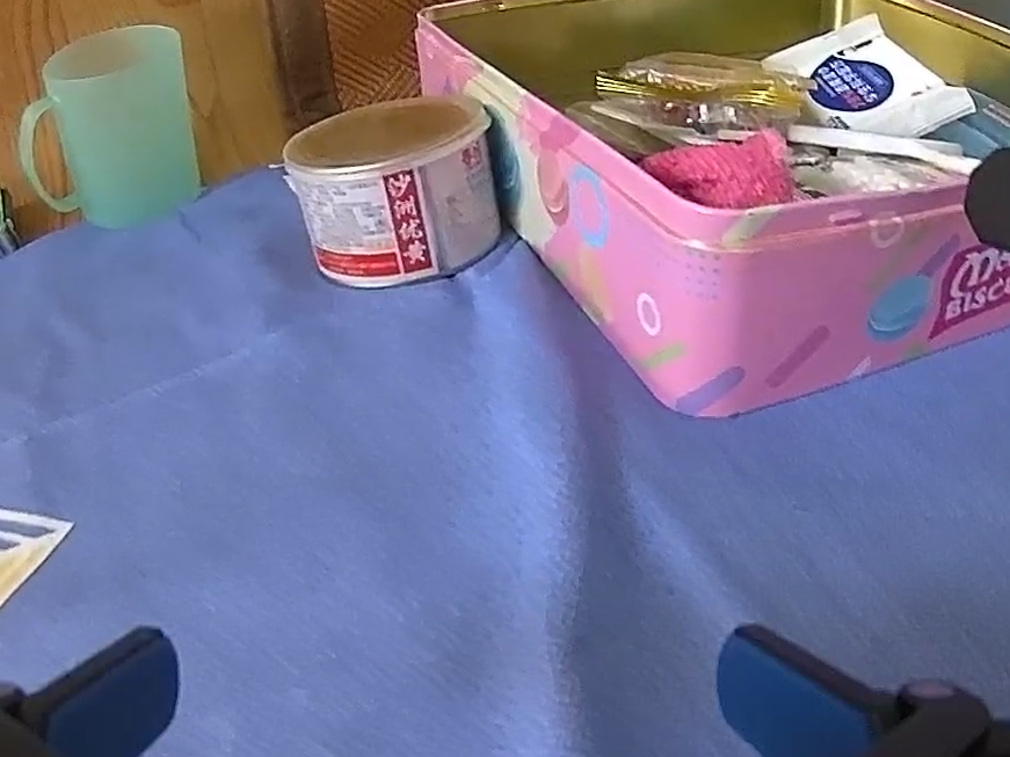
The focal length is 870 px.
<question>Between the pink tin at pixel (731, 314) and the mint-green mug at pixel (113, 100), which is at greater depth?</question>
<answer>The mint-green mug is the more distant one.</answer>
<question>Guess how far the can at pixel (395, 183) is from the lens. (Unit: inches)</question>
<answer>It's about 12.3 in away.</answer>
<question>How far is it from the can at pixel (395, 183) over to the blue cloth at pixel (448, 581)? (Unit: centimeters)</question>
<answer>They're about 16.2 cm apart.</answer>
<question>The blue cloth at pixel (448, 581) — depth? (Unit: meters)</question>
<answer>Depth: 0.218 m.</answer>
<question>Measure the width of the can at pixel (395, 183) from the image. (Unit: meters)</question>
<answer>Best guess: 0.077 m.</answer>
